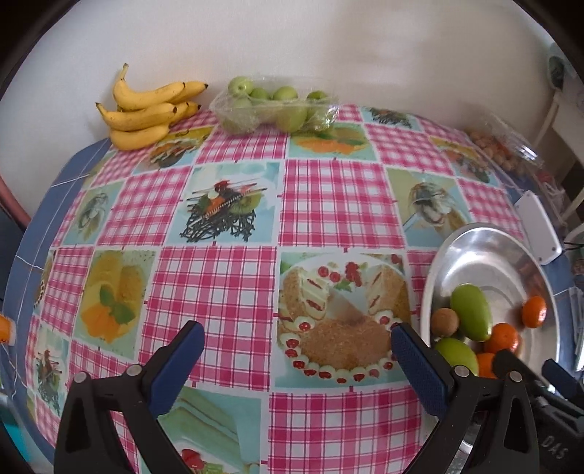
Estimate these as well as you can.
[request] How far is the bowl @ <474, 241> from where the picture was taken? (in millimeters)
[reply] About 177 millimeters
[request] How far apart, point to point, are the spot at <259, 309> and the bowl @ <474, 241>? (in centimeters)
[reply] About 22.1 centimeters
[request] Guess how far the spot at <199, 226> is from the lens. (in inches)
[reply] About 8.4 inches
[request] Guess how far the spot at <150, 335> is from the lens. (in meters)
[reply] About 0.161 meters
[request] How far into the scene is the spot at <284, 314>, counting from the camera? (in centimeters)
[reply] About 17.3 centimeters
